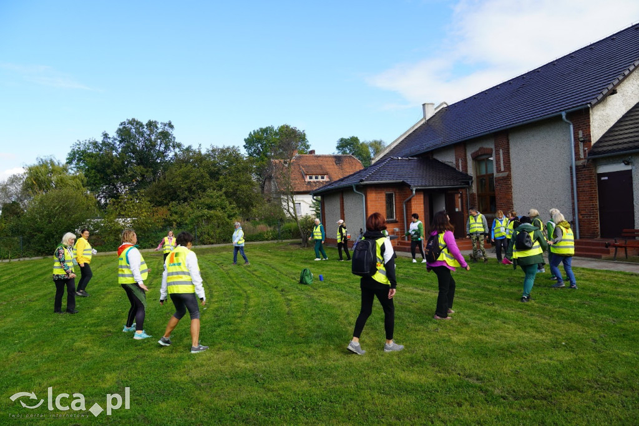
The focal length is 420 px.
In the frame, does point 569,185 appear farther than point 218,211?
No

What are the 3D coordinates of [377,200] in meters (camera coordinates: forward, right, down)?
(19.56, 2.75, -0.60)

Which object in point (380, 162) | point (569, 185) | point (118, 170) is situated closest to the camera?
point (569, 185)

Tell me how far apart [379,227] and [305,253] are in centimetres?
1513

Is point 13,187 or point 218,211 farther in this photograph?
point 13,187

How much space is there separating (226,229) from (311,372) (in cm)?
2543

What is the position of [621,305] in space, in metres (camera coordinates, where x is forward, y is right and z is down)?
(7.18, 5.23, 1.59)

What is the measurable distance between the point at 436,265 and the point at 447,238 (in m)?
0.48

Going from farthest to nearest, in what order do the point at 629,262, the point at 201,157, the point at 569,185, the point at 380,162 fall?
the point at 201,157 → the point at 380,162 → the point at 569,185 → the point at 629,262

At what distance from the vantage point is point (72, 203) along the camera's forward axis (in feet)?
83.6

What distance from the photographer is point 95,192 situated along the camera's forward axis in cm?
4956

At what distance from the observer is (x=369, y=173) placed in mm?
19781

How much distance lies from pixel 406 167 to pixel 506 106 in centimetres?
524

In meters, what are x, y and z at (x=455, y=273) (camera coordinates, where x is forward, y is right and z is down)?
(11.16, 3.66, 1.64)

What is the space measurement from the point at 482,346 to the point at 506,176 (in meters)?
13.5

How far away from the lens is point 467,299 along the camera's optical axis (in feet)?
27.2

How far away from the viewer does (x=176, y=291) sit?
18.7 ft

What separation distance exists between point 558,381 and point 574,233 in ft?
39.2

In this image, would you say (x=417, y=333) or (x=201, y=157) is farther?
(x=201, y=157)

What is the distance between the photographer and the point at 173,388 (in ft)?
15.1

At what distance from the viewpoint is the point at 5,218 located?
29281 millimetres

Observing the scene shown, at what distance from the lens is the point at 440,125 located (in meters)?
24.3

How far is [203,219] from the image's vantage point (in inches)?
1165
